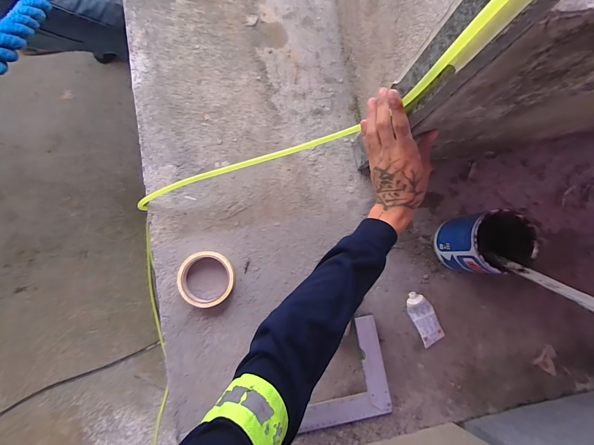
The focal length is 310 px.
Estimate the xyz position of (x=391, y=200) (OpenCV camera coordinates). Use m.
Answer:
(0.124, -0.030, 0.406)

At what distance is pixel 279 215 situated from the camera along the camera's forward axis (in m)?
0.57

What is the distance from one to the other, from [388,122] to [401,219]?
125 mm

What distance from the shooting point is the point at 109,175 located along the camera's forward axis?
4.138 ft

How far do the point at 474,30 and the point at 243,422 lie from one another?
0.37 m

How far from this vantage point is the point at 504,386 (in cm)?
57.7

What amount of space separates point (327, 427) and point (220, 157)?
508mm

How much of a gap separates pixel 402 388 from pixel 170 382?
1.332 ft

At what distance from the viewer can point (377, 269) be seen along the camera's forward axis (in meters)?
0.39

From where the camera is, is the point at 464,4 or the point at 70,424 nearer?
the point at 464,4

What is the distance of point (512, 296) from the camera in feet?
1.97

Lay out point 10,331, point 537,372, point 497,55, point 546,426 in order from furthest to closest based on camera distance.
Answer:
point 10,331
point 537,372
point 546,426
point 497,55

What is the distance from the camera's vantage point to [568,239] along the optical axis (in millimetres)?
611

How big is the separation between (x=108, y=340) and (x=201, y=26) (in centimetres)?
116.8

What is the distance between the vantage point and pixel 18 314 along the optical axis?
105.6 centimetres

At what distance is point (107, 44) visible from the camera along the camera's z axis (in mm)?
743

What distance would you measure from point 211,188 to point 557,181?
0.69m

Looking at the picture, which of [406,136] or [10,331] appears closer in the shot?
[406,136]

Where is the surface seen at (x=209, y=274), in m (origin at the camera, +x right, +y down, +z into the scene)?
(-0.158, 0.092, 0.547)

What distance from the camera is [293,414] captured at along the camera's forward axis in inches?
12.20

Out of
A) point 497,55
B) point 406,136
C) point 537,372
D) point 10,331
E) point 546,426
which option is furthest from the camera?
point 10,331

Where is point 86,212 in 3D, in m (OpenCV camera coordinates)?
(-0.841, -0.043, 1.194)

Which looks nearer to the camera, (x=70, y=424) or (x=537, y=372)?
(x=537, y=372)
